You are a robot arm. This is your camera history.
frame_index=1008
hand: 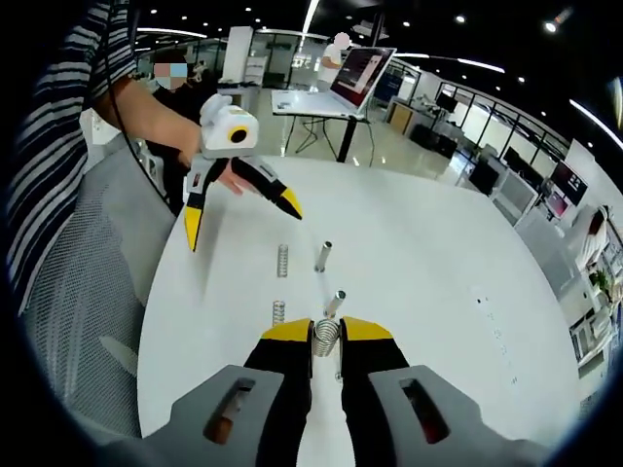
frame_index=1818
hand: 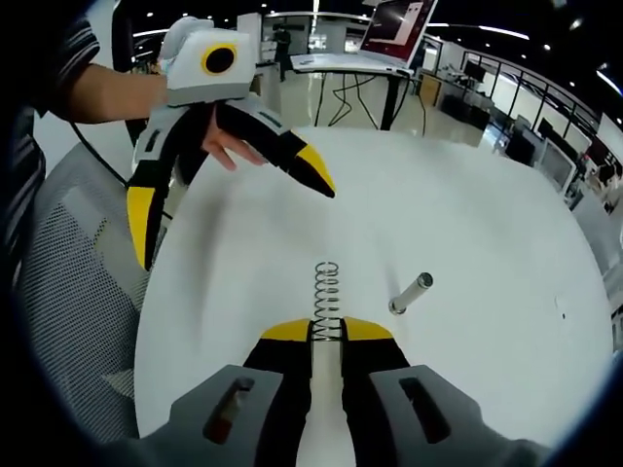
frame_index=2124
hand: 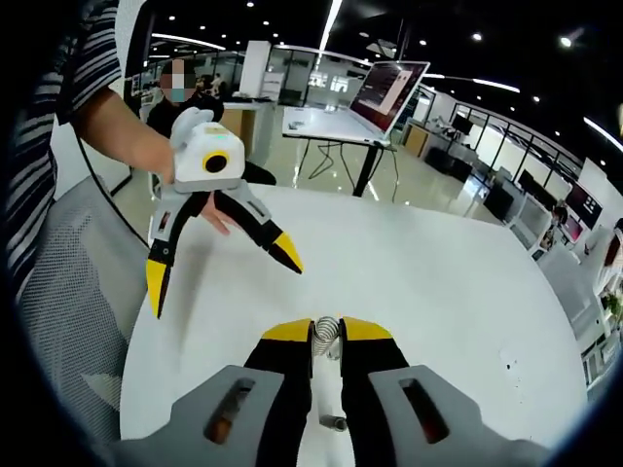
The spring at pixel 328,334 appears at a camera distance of 114 millimetres.
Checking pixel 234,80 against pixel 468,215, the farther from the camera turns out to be pixel 234,80.
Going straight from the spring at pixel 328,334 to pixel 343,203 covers 395 millimetres.
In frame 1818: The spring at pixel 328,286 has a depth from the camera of 183 millimetres.
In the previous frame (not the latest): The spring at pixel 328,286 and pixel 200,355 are 134 millimetres apart.
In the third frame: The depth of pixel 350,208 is 476 millimetres.
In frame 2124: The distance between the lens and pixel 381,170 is 3018 millimetres.
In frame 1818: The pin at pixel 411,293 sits 137 millimetres from the camera.
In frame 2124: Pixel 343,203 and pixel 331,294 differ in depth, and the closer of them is pixel 331,294.
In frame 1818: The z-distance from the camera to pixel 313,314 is 165 millimetres.
